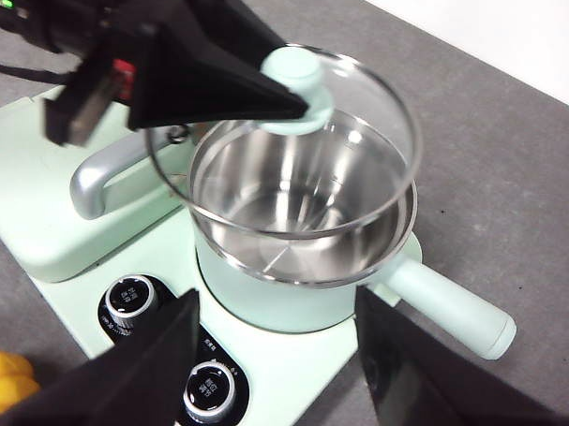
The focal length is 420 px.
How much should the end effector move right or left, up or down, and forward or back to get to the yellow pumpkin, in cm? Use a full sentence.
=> Measured from the fingertips in the gripper frame, the yellow pumpkin lies 18.4 cm left, 14.4 cm down and 11.6 cm forward.
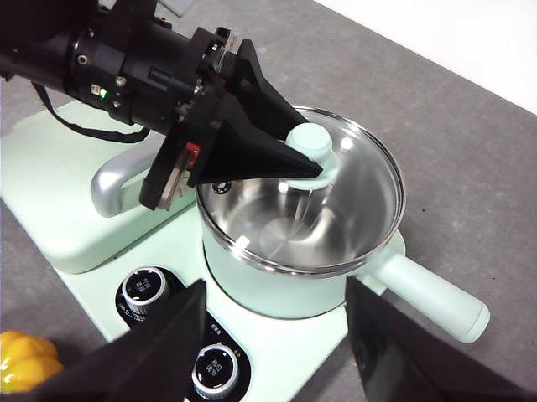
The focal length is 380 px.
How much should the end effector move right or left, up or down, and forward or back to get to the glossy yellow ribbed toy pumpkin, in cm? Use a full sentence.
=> Measured from the fingertips in the gripper frame, the glossy yellow ribbed toy pumpkin lies 18.7 cm left, 14.2 cm down and 12.0 cm forward.
